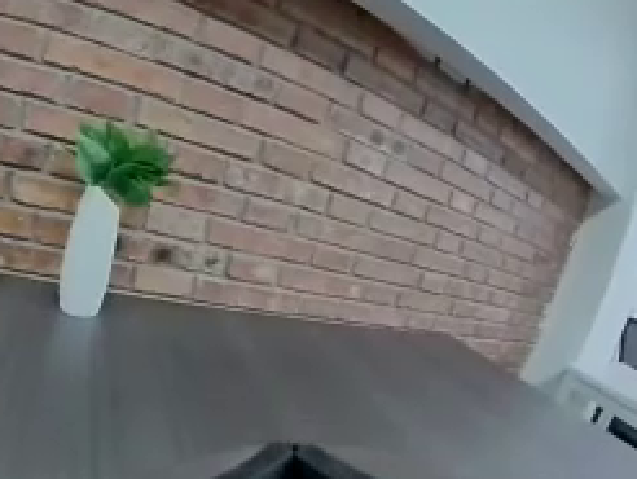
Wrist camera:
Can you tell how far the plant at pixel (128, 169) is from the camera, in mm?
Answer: 526
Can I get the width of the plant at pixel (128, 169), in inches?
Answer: 5.5
